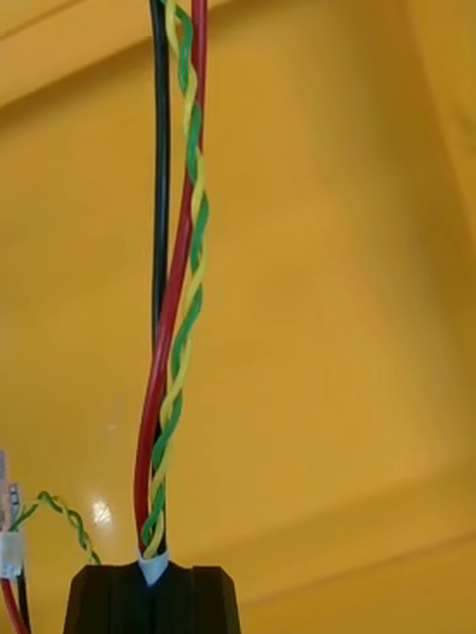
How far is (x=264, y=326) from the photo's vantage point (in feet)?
0.929

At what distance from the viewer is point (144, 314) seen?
27.5cm

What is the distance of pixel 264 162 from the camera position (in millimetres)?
251

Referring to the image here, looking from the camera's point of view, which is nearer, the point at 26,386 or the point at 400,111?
the point at 400,111

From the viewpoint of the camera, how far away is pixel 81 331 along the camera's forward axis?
27.6 centimetres

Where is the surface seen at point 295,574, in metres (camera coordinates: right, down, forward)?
(0.027, 0.125, 0.348)

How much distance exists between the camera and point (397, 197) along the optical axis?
10.34 inches

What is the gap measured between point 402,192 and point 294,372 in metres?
0.087

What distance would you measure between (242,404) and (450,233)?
110mm

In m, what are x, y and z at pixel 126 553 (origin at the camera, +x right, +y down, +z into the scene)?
(-0.054, 0.114, 0.334)

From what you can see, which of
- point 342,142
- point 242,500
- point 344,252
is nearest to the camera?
point 342,142

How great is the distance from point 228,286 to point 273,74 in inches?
3.29

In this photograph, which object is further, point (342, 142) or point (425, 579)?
point (425, 579)

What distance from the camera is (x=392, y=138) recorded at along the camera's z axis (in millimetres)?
251

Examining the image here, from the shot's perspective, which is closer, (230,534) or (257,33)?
(257,33)

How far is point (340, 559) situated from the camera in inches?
13.62

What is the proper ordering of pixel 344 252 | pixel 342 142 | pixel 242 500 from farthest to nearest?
pixel 242 500, pixel 344 252, pixel 342 142

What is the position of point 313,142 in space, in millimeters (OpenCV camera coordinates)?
(27, -64, 249)

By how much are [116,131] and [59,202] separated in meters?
0.035

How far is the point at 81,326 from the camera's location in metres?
0.275

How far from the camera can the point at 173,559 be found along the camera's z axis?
0.339 m

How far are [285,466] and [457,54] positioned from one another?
18.8 centimetres
